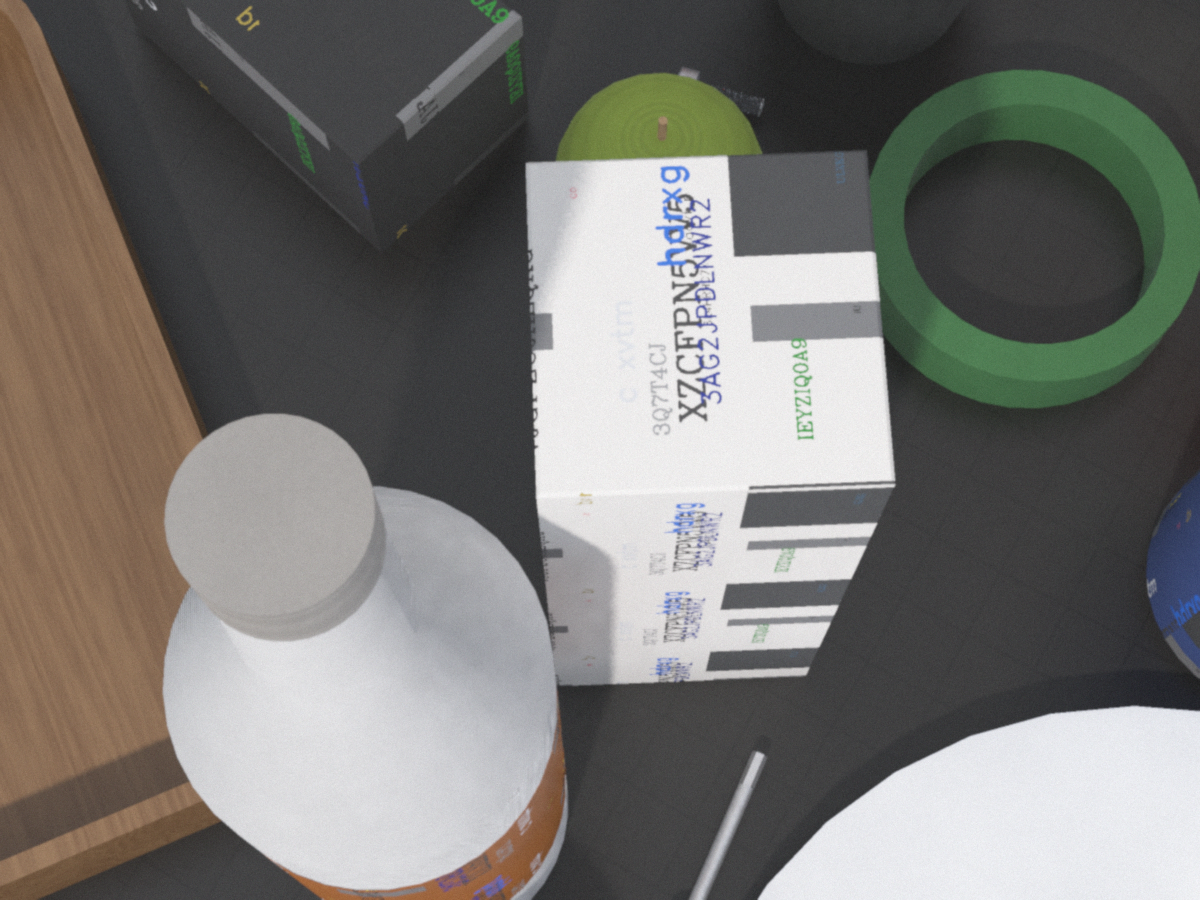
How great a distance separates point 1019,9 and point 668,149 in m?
0.15

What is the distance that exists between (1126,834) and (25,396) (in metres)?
0.34

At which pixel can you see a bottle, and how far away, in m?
[359,675], 0.345 m

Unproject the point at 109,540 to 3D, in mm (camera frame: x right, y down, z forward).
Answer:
(-141, 26, 608)

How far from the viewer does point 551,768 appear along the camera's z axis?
456 mm

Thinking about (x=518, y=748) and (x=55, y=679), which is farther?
(x=55, y=679)

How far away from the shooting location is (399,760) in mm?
375

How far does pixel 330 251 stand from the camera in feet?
2.09

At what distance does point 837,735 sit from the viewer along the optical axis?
1.949 ft

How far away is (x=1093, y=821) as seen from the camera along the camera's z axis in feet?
1.89

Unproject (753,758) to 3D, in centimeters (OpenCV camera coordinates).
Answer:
(4.2, 8.5, 58.4)

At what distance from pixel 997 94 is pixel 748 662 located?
7.41 inches

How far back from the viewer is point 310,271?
0.64 meters

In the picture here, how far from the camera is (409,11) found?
59.1 centimetres

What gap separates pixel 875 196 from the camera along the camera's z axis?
24.30 inches

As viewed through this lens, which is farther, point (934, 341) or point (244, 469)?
point (934, 341)

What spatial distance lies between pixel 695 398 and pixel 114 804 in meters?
0.25

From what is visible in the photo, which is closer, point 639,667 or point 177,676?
point 177,676
